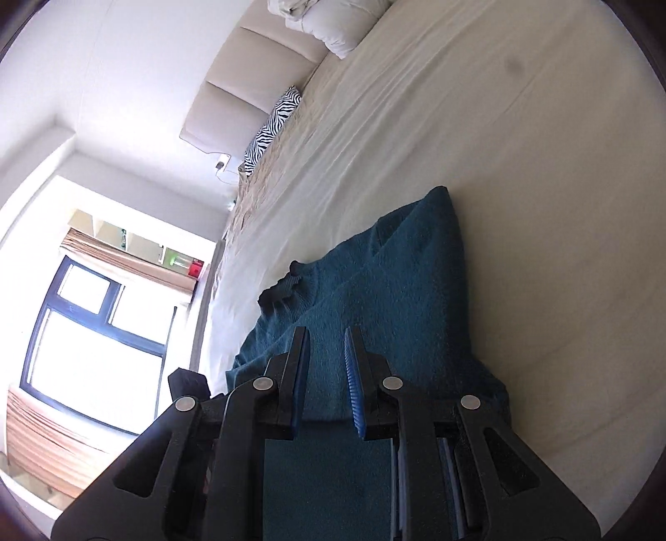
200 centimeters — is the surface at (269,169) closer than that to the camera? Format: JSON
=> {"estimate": true}
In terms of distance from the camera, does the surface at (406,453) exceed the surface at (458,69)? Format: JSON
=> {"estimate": false}
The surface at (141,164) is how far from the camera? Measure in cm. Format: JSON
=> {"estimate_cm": 188.7}
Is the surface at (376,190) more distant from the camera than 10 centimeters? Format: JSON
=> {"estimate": true}
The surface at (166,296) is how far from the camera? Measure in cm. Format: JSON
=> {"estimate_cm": 251.4}
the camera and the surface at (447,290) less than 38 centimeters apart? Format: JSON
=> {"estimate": true}
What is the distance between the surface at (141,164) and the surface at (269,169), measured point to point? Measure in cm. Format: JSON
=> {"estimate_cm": 184.9}
